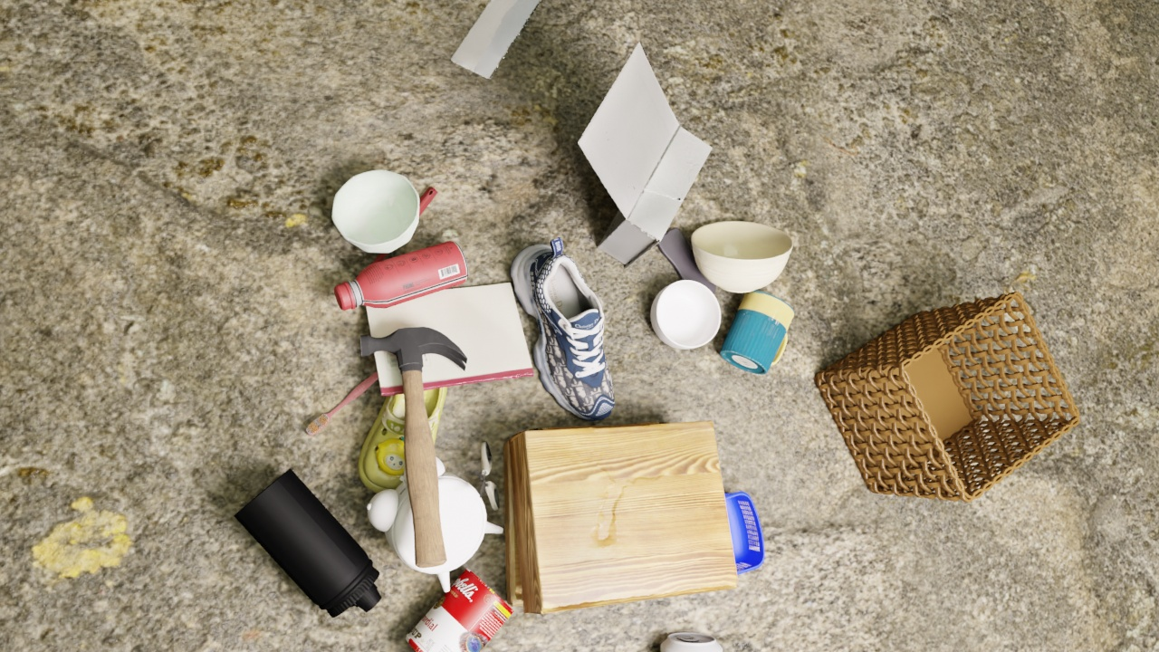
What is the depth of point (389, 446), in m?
1.065
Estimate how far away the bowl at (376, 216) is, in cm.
112.8
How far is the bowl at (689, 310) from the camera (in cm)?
126.0
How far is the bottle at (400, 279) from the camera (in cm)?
112.5
